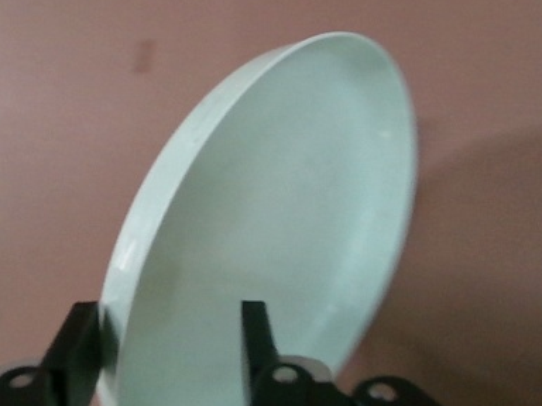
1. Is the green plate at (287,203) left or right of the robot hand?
right
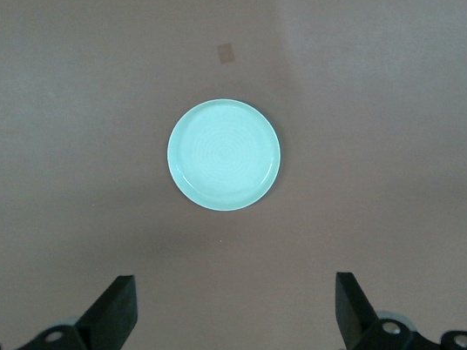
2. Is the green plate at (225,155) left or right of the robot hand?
left
